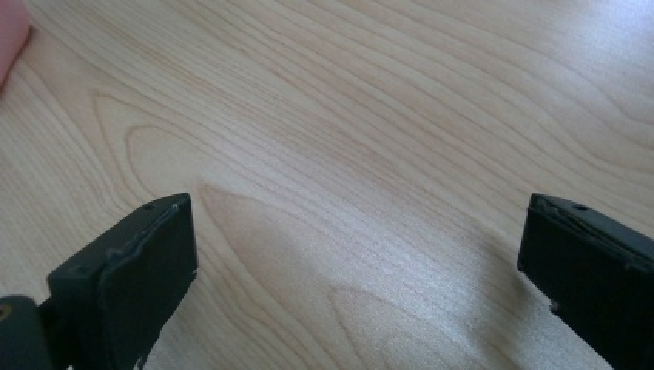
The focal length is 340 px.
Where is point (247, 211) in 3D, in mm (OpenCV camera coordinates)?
(-27, 9, 113)

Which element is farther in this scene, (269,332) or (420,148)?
(420,148)

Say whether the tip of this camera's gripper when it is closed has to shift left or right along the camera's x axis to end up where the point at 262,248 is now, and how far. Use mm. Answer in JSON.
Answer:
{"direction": "left", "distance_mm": 29}

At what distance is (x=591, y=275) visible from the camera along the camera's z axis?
6.6cm

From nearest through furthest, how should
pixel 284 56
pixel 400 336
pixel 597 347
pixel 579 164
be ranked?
pixel 597 347 < pixel 400 336 < pixel 579 164 < pixel 284 56

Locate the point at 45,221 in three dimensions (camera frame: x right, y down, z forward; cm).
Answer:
(-9.7, 1.3, 11.5)

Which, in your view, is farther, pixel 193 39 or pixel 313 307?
pixel 193 39

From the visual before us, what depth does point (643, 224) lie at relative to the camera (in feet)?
0.347

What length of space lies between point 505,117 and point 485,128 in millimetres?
10

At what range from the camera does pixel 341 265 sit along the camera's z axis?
4.07 inches

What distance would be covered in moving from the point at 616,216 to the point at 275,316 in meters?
0.112

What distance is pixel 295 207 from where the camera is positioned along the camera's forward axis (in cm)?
11.3

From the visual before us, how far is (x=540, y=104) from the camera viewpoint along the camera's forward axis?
0.129 m

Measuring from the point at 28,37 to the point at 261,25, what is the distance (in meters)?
0.113

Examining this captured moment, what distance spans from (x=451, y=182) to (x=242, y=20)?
122mm

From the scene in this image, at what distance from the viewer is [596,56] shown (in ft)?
0.458

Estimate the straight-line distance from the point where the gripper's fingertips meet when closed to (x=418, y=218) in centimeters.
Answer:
2.2

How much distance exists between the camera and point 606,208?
0.356 ft

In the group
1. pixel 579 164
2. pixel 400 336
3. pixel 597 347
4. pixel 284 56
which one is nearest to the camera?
pixel 597 347

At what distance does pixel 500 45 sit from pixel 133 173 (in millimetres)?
159

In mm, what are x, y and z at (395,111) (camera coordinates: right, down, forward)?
(27, -28, 130)

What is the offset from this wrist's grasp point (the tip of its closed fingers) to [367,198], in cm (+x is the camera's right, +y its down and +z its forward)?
(0.5, -0.2, 0.1)

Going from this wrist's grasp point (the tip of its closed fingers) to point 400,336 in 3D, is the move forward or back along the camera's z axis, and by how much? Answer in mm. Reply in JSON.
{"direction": "back", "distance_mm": 19}

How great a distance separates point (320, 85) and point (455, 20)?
0.073 m

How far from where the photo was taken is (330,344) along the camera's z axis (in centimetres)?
9.3

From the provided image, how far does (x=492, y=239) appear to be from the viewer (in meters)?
0.105
